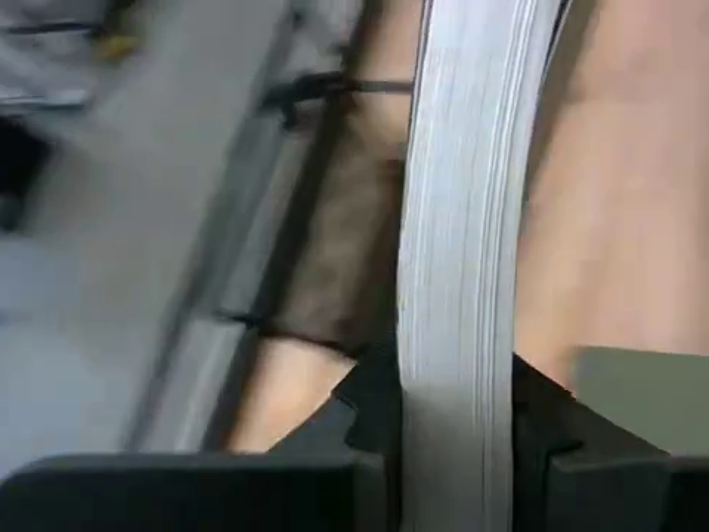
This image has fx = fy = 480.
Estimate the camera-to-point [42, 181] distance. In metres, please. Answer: 2.3 m
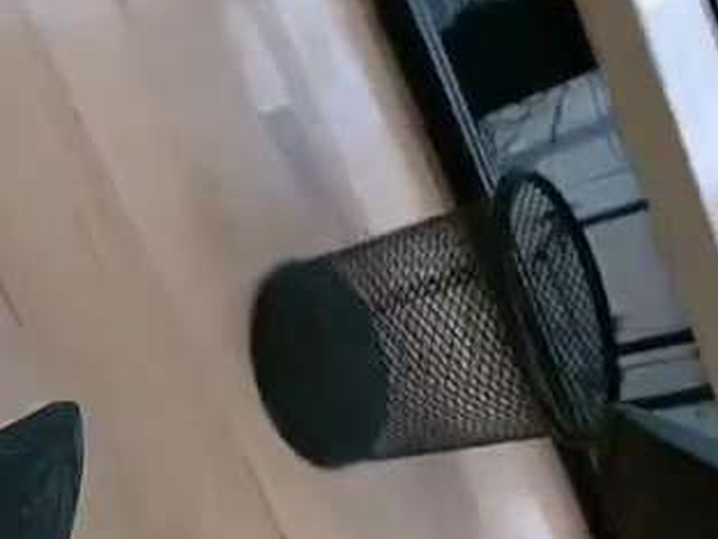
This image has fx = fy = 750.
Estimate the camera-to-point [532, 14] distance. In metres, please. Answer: 2.5 m
